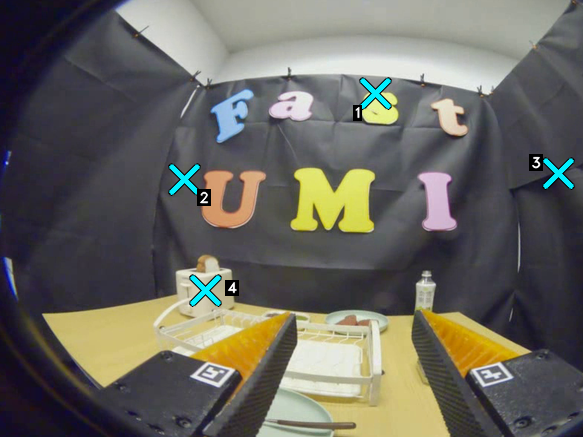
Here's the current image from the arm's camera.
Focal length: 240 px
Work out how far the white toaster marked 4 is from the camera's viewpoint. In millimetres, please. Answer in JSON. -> {"answer_mm": 657}
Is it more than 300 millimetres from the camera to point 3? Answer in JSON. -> {"answer": true}
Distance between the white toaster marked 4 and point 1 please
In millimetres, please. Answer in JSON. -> {"answer_mm": 1330}
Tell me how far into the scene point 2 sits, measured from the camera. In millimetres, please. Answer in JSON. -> {"answer_mm": 1148}
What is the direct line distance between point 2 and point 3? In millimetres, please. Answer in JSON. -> {"answer_mm": 1720}
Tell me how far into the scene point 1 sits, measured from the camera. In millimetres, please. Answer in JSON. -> {"answer_mm": 1106}
